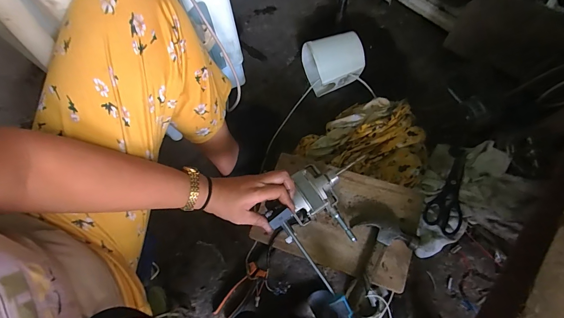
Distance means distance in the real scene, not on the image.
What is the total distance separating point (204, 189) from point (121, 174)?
0.120 m

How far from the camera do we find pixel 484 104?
742mm

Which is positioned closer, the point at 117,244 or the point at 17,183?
the point at 17,183

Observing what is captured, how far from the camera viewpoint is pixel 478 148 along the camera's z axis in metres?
0.727

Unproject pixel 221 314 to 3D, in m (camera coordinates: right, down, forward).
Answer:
(-0.129, 0.333, 0.665)

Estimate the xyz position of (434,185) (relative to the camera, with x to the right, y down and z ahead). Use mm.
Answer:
(345, 61, 703)

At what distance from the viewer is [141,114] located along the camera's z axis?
405mm

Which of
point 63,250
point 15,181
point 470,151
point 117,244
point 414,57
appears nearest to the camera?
point 15,181

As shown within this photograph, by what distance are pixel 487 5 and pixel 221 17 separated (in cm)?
54.3

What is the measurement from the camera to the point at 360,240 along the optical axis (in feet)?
1.821

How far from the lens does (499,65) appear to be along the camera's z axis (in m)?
0.708

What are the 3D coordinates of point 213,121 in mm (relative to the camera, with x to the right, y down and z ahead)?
(-119, -64, 541)

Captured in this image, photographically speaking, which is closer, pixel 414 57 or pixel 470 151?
pixel 470 151

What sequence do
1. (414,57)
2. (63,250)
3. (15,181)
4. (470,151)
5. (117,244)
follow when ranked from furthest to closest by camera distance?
(414,57) → (470,151) → (117,244) → (63,250) → (15,181)

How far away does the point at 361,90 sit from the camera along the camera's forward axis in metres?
0.849

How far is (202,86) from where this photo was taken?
48.4 cm

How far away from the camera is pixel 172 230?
2.467 feet

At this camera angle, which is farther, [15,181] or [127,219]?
[127,219]

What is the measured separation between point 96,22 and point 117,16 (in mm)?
24

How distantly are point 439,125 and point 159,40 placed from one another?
68.3 cm

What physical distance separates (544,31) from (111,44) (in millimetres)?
771

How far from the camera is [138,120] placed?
1.330 feet

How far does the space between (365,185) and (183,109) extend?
35.1cm
